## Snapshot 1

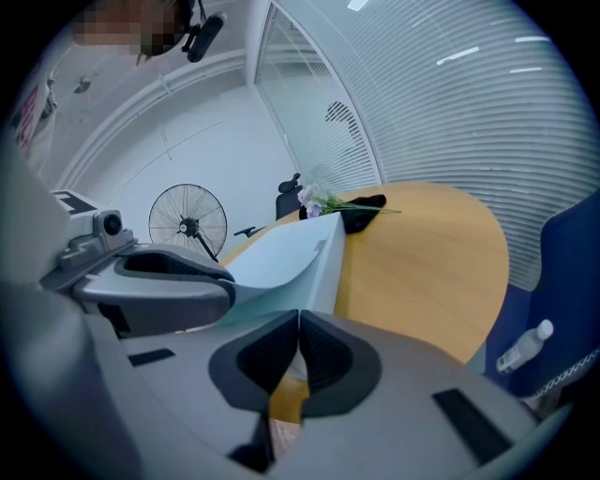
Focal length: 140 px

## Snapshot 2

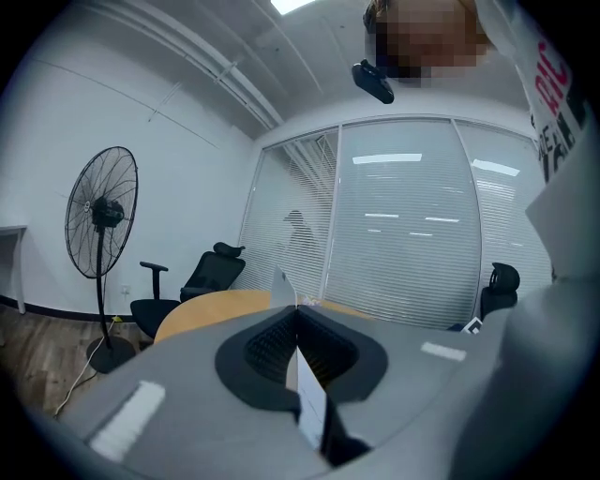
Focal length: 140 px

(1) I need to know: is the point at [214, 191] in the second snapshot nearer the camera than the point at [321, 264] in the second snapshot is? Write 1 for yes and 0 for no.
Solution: 0
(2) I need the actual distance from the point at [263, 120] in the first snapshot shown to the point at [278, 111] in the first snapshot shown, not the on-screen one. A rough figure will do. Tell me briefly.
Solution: My estimate is 15 inches.
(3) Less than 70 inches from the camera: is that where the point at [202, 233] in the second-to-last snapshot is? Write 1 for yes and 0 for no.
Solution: 1
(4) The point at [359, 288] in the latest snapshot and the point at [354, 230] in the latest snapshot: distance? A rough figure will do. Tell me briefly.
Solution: I'd say 17 inches.
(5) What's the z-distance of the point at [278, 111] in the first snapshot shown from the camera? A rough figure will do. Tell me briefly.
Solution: About 47 inches from the camera.
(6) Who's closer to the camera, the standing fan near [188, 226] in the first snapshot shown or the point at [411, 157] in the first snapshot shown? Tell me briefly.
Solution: Closer: the point at [411, 157] in the first snapshot shown
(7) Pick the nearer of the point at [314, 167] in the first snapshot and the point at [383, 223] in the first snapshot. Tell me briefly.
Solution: The point at [383, 223] in the first snapshot sits closer.
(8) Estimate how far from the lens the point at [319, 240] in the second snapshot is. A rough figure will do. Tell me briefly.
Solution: About 44 inches from the camera.
